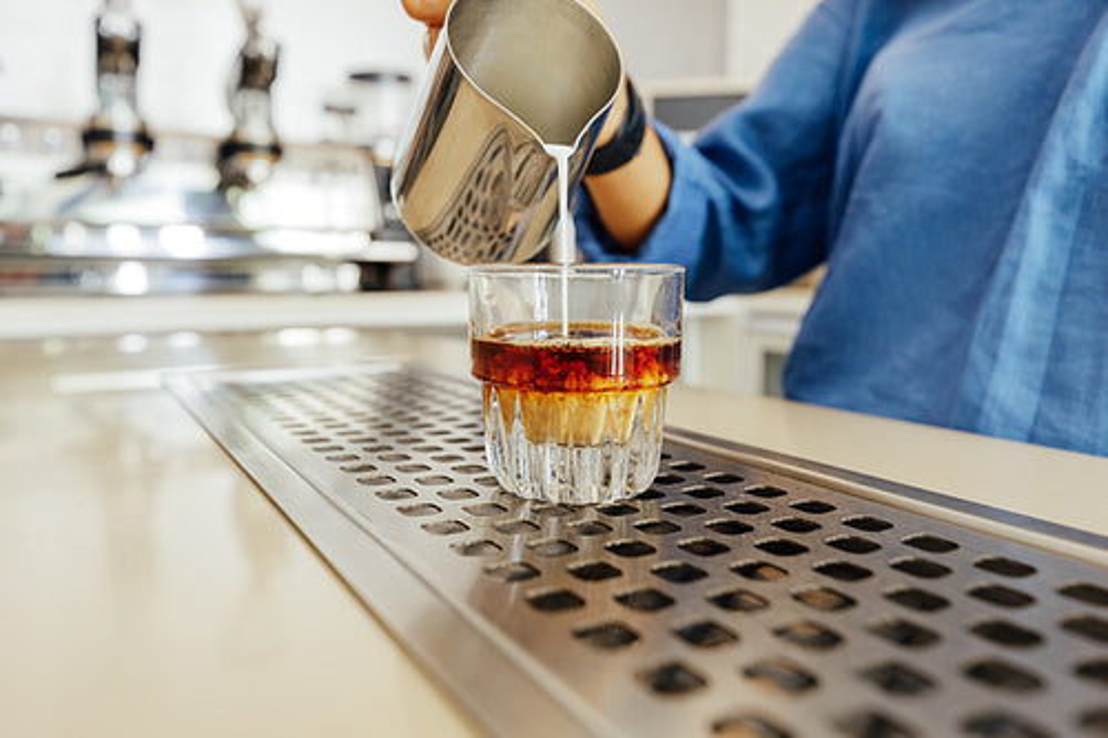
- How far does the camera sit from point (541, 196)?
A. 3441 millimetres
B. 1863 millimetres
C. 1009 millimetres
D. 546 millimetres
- D.
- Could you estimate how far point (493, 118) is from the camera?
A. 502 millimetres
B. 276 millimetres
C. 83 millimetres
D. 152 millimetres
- A.
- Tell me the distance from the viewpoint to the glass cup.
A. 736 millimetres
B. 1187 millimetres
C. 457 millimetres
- C.
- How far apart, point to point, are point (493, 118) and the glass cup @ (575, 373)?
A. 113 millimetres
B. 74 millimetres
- A.
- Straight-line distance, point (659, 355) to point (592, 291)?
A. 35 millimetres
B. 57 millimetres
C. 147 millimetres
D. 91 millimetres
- A.
